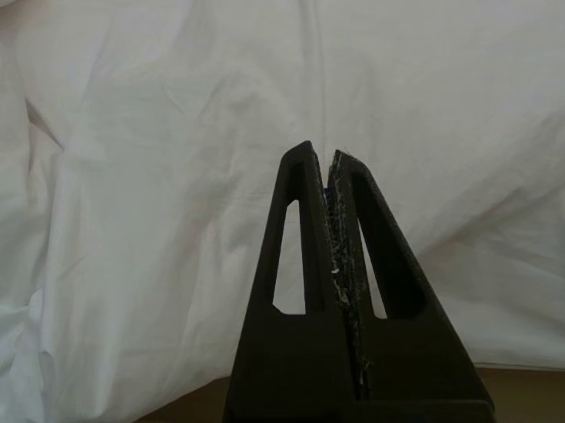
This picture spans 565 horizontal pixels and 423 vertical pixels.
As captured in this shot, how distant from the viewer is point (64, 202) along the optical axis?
0.315 metres

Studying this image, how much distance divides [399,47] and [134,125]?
18.4 centimetres

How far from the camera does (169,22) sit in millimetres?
385

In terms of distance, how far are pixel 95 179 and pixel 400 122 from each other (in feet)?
0.656

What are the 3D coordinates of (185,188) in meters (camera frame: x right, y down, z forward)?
(-0.063, -0.015, 0.322)

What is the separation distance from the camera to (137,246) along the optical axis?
31.5 centimetres

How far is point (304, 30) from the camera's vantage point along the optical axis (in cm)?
33.7

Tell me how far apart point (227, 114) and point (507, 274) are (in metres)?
0.260

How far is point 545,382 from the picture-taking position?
56.2 cm

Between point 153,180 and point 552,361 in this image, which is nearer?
point 153,180

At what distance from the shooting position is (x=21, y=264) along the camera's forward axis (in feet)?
1.079

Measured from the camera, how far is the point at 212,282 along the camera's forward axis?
339 mm

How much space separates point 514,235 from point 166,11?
0.327m

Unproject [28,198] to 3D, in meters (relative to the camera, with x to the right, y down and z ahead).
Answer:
(-0.162, -0.009, 0.318)

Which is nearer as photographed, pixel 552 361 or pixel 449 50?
pixel 449 50

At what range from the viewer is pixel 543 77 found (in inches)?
12.69

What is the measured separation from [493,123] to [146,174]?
0.743 feet

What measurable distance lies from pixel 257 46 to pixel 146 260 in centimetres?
16.2

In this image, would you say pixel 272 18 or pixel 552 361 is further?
pixel 552 361

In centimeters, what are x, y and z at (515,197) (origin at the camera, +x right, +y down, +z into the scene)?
(15.8, -0.9, 33.3)

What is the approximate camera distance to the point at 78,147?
1.061 feet
